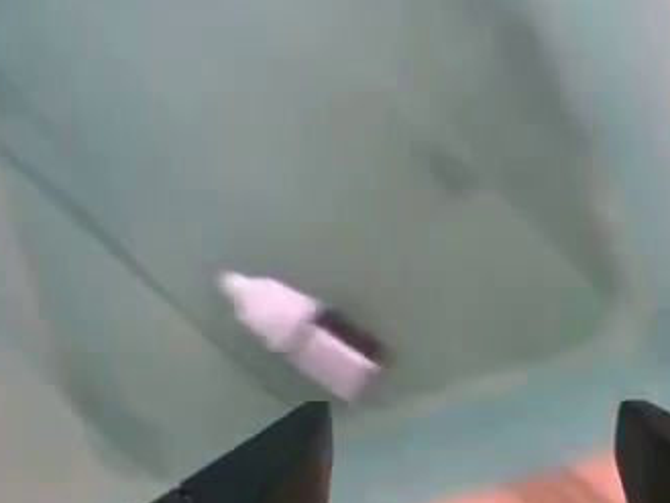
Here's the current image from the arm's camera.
> Can you tell me the distance from the gripper's fingers to the white cap near (x=298, y=337), in inches? No need to be exact. Don't use digits.
four inches
